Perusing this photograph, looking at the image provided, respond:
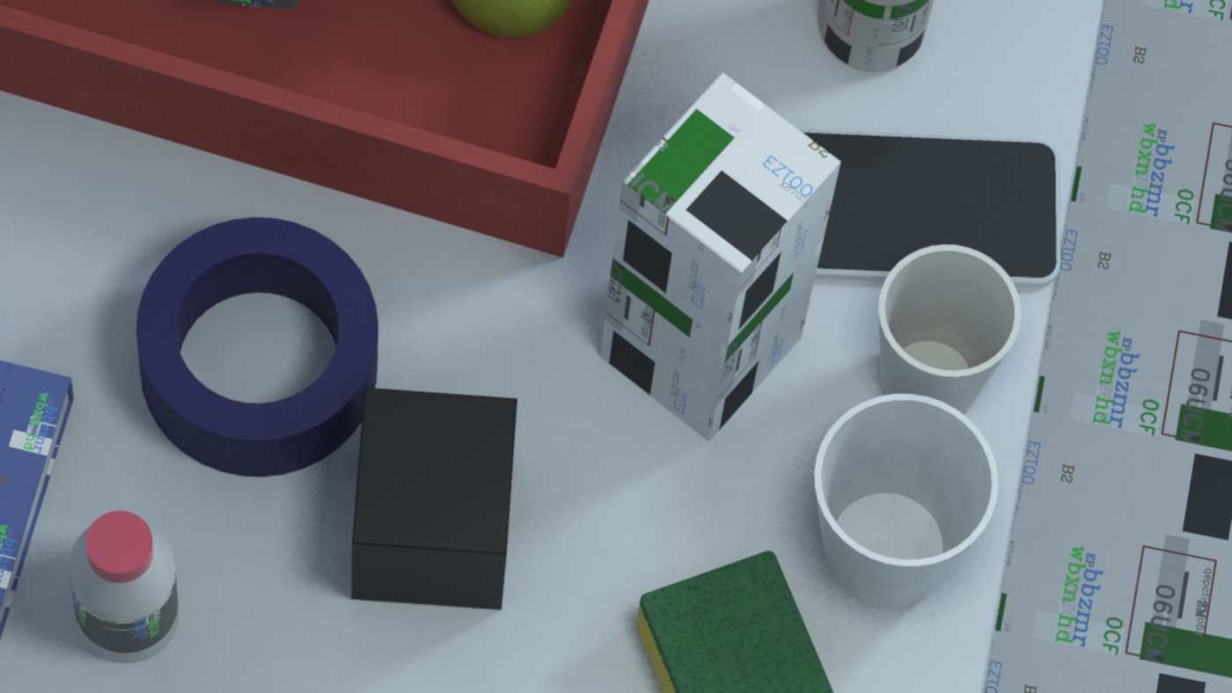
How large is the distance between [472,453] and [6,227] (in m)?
0.275

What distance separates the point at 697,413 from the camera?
7.825 ft

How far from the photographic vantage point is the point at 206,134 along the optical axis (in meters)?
2.428

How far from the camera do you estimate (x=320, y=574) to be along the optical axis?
2368mm

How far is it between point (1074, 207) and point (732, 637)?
1194 millimetres

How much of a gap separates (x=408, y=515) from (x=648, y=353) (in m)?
0.149

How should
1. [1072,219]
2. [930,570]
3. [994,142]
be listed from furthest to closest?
[1072,219]
[994,142]
[930,570]

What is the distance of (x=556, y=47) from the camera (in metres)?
2.475

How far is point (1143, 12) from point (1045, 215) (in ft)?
3.626

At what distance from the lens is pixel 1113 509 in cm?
338.6

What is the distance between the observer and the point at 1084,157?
11.429 feet

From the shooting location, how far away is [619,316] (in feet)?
7.735

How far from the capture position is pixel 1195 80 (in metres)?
3.511

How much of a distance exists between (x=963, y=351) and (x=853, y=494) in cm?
9.3

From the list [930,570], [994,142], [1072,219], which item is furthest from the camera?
[1072,219]

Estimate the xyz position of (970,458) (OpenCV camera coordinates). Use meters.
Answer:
(0.163, 0.052, 2.328)

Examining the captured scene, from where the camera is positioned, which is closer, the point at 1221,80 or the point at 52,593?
the point at 52,593

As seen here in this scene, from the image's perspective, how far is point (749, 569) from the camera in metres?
2.340

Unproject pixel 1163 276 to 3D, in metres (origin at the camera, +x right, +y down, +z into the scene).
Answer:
(0.374, -0.048, 3.453)

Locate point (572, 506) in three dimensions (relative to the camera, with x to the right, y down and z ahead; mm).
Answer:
(-21, 76, 2387)

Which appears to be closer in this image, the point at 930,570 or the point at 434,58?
the point at 930,570

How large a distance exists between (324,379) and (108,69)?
184 millimetres
